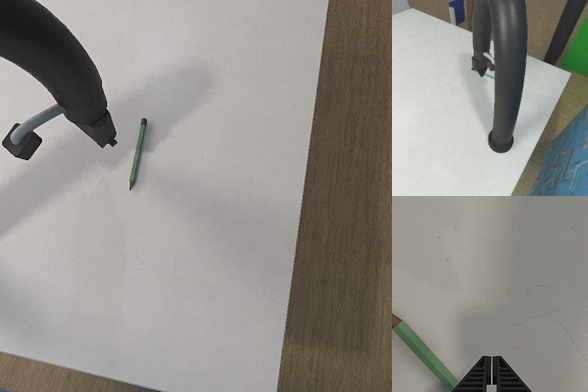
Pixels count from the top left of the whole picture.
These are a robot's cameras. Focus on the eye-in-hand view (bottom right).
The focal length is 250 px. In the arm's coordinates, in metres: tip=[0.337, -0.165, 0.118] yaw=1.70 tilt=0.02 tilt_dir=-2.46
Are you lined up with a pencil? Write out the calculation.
Pencil: pixel (420, 350)
Spot straight below the gripper: (492, 327)
Gap right in the picture ≈ -0.051 m
Gap up in the picture ≈ -0.014 m
Picture right, in the arm's axes = (cos(yaw), sin(yaw)) = (cos(1.70), sin(1.70)) = (-0.129, 0.992)
Picture up, in the arm's axes = (-sin(yaw), cos(yaw)) = (-0.992, -0.129)
Move = gap right × picture right + gap up × picture up = -0.051 × (-0.129, 0.992) + (-0.014) × (-0.992, -0.129) = (0.020, -0.049) m
Target = tip + move = (0.337, -0.165) + (0.020, -0.049) = (0.357, -0.214) m
Length of the move = √(0.020² + (-0.049)²) = 0.053 m
Lined up (within 0.02 m)? 0.053 ≥ 0.02, so no
